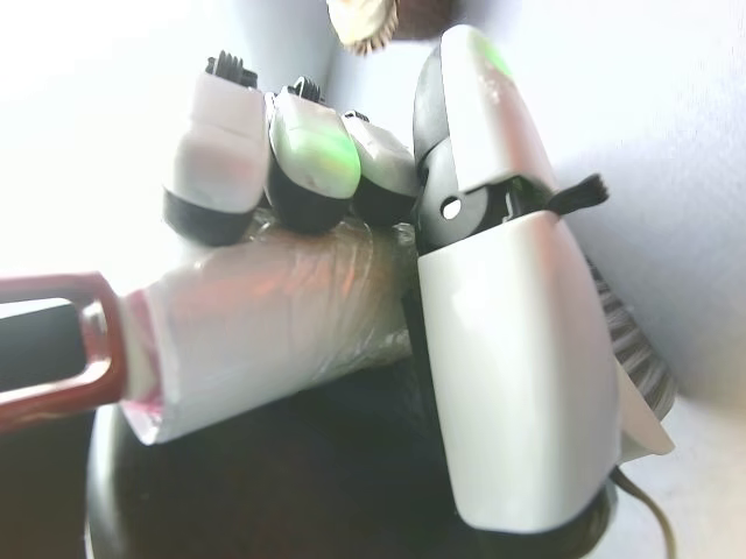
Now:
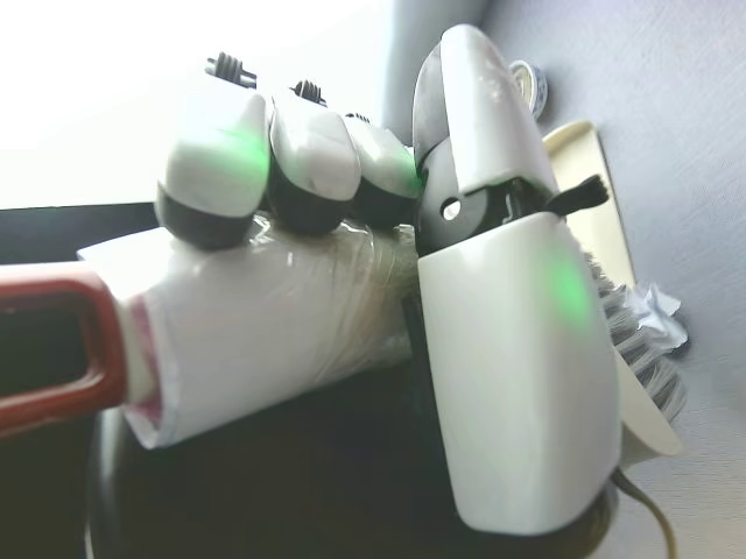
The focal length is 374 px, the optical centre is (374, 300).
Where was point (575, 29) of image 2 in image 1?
[396, 121]
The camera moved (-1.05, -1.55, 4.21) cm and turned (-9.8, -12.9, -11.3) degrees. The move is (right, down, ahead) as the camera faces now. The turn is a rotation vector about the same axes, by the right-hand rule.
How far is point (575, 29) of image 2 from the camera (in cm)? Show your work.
Same point in image 1: (396, 121)
Lens distortion: too large to triangulate
Estimated depth: about 23.5 cm
